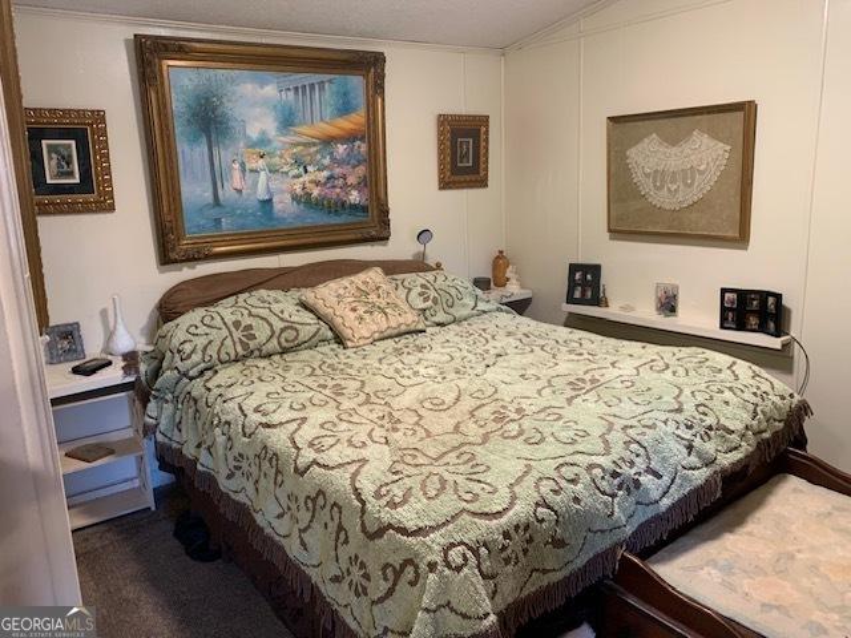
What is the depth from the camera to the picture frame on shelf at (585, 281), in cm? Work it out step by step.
Opposite edges: (583, 262), (583, 305)
Physical span across the view ≈ 24.3 cm
Span in the image = 305 − 262 = 43 px
Focal length ≈ 660 px
Depth = focal length × physical span / span in the image = 660 × 24.3 / 43 = 373.0 cm
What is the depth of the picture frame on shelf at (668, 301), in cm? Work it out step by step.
Opposite edges: (666, 282), (666, 316)
Physical span across the view ≈ 17.6 cm
Span in the image = 316 − 282 = 34 px
Depth = focal length × physical span / span in the image = 660 × 17.6 / 34 = 341.6 cm
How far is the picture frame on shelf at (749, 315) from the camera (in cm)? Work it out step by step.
Opposite edges: (720, 307), (784, 314)
Physical span across the view ≈ 29.6 cm
Span in the image = √((784 − 720)² + (314 − 307)²) = 64 px
Depth = focal length × physical span / span in the image = 660 × 29.6 / 64 = 305.2 cm
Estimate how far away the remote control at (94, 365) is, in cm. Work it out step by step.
Opposite edges: (72, 373), (111, 360)
Physical span across the view ≈ 17.2 cm
Span in the image = √((111 − 72)² + (373 − 360)²) = 41 px
Depth = focal length × physical span / span in the image = 660 × 17.2 / 41 = 276.9 cm
